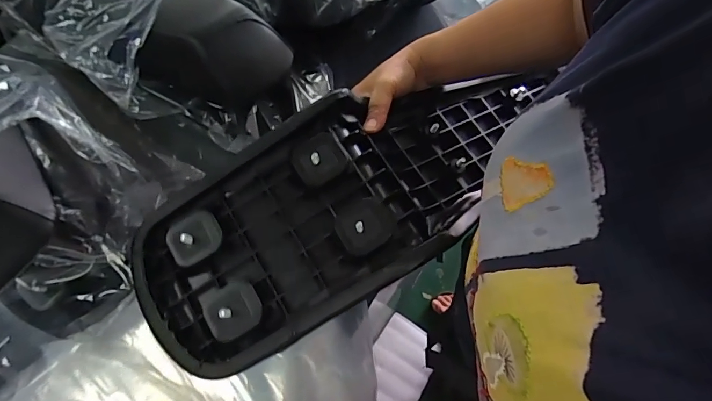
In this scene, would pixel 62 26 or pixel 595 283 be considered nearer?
pixel 595 283

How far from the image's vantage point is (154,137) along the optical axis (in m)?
0.707

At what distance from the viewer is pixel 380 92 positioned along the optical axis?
0.457m

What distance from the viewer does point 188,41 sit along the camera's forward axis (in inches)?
18.60

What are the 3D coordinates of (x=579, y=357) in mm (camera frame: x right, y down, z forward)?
(109, 76, 205)

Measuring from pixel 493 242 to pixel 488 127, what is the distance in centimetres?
29.6

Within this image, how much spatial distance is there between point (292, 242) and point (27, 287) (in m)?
0.306

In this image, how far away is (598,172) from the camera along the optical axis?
0.774 feet

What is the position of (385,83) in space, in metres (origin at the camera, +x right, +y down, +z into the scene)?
(0.032, -0.128, 0.456)

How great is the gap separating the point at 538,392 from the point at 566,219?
97mm

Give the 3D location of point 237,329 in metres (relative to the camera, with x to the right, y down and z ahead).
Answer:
(-0.104, 0.113, 0.368)

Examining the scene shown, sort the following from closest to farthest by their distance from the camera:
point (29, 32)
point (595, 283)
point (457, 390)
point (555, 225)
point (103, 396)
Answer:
1. point (595, 283)
2. point (555, 225)
3. point (103, 396)
4. point (29, 32)
5. point (457, 390)

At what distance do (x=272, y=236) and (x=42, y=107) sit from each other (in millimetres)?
237

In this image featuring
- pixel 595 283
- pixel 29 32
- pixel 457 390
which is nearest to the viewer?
pixel 595 283

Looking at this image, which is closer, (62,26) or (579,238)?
(579,238)

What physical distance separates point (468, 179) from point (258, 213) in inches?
9.48

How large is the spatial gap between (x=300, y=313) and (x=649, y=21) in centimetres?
32.5

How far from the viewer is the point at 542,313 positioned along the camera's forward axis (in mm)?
231

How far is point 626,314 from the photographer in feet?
0.661

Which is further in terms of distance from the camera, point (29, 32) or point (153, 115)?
point (29, 32)

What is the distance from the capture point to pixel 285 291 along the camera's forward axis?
38.9cm

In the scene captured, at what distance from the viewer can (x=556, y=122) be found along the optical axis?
25.5cm

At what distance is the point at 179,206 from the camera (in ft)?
1.337
